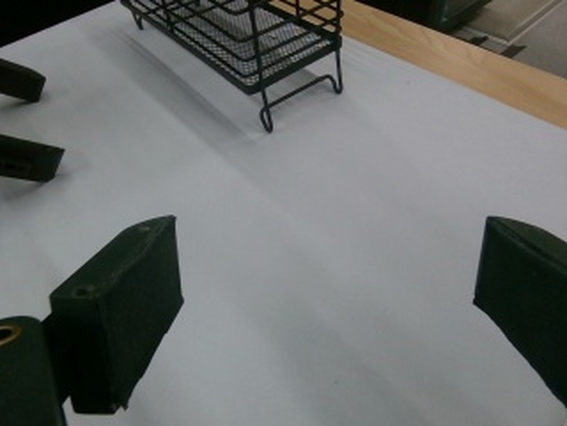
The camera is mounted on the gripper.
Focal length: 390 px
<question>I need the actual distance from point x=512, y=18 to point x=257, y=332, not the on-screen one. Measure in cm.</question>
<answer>179.4 cm</answer>
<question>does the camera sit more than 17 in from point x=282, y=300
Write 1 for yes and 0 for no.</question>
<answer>0</answer>
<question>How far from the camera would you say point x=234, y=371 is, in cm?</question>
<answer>16.6 cm</answer>
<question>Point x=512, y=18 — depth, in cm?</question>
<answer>147.8 cm</answer>
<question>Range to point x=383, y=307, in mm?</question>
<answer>177 mm</answer>
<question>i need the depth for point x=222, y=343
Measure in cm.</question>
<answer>17.4 cm</answer>
